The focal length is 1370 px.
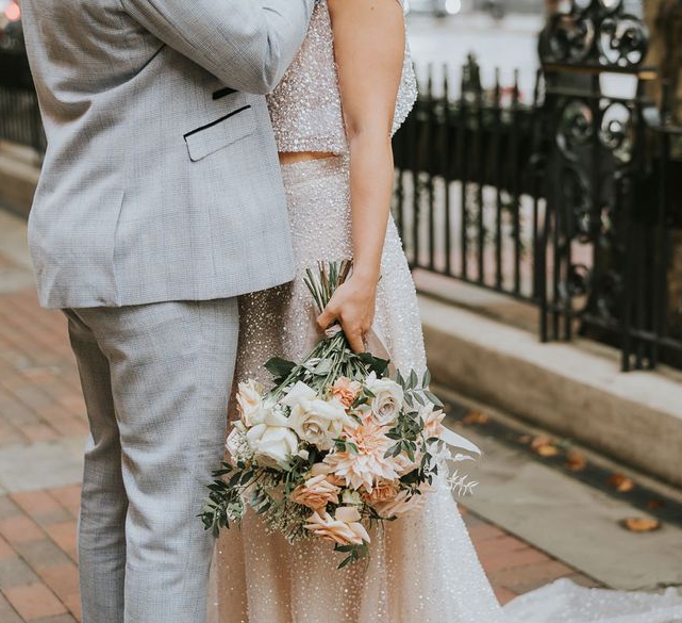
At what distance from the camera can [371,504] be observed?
260 centimetres

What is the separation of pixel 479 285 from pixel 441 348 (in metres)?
0.42

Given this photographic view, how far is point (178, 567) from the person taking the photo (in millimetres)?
2662

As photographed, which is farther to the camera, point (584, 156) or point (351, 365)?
point (584, 156)

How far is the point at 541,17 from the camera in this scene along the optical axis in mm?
34814

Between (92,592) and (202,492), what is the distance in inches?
19.7

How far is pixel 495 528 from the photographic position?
439 cm

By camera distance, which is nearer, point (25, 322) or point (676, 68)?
point (676, 68)

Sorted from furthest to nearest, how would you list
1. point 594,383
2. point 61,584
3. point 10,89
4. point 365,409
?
point 10,89, point 594,383, point 61,584, point 365,409

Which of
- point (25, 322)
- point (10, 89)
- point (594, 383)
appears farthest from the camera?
point (10, 89)

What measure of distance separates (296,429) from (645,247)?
298 cm

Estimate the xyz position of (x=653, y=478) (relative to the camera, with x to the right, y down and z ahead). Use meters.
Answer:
(1.09, 0.58, 4.78)

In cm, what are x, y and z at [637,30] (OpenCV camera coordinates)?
(108, -102, 498)

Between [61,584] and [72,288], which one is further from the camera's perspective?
[61,584]

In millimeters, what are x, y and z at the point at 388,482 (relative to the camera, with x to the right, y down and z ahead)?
(89, 320, 2559)

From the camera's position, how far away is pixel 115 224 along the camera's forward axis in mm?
2506

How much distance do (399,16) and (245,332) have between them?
0.72 metres

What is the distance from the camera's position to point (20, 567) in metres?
4.07

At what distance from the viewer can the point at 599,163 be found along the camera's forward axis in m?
5.30

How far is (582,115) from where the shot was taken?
5464 mm

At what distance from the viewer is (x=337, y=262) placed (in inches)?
109

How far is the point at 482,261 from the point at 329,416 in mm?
3753

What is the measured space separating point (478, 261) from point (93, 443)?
11.4 feet
